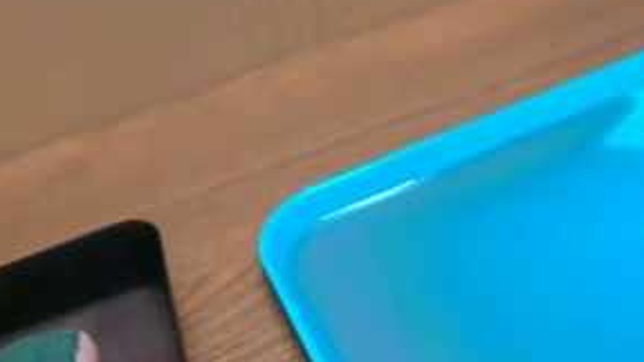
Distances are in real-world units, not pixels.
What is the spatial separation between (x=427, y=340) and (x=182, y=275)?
147mm

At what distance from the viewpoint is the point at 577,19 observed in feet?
1.828

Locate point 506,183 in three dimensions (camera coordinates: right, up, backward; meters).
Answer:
(0.096, -0.001, -0.408)

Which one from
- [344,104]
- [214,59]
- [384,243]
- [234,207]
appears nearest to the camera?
[384,243]

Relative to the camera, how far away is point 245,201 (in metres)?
0.454

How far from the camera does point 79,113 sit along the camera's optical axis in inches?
23.54

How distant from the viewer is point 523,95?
1.591 feet

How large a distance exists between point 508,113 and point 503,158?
0.032 metres

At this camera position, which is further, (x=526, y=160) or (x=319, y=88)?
(x=319, y=88)

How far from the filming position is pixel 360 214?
0.414 m

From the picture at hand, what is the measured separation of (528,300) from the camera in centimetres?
33.5

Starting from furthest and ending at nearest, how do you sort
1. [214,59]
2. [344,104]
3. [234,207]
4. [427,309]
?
[214,59]
[344,104]
[234,207]
[427,309]

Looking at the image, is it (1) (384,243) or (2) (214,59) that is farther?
(2) (214,59)

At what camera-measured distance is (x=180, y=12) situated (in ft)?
1.923

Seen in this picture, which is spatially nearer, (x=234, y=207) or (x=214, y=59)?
(x=234, y=207)

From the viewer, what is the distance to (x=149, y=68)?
1.964 ft

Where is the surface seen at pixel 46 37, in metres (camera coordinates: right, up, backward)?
(-0.223, 0.116, -0.562)

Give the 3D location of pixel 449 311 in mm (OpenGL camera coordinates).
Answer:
(55, -58, -339)

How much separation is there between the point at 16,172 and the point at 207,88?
0.173 meters

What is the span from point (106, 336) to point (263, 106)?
24.5cm

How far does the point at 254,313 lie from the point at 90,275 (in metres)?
0.094

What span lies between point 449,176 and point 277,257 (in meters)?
0.110

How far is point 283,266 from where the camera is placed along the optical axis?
38.2 cm
